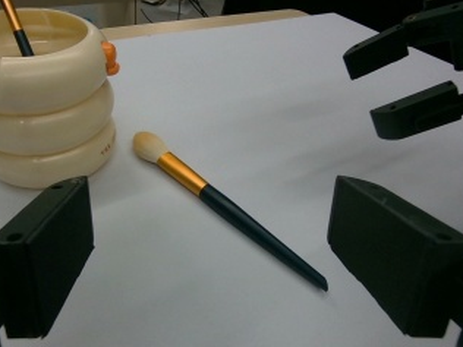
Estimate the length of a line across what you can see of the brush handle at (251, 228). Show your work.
Actual span: about 10.3 cm
Opposite edges: (203, 190), (327, 288)
Span in pixels = sqrt((327 - 203)^2 + (288 - 190)^2) = 158 px
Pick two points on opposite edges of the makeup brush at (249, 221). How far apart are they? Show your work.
Actual span: about 17.1 cm
Opposite edges: (135, 137), (320, 274)
Span in pixels = sqrt((320 - 135)^2 + (274 - 137)^2) = 230 px
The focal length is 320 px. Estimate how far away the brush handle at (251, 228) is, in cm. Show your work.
Distance from the camera = focal length * actual span / span in pixels = 320 * 10.3 / 158 = 20.9 cm
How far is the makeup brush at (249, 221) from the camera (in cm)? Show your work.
Distance from the camera = focal length * actual span / span in pixels = 320 * 17.1 / 230 = 23.8 cm
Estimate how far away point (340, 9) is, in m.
1.146
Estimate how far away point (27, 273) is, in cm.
6.6
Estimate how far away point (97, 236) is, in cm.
21.2
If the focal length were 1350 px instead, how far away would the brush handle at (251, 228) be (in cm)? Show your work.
Distance from the camera = focal length * actual span / span in pixels = 1350 * 10.3 / 158 = 88.0 cm
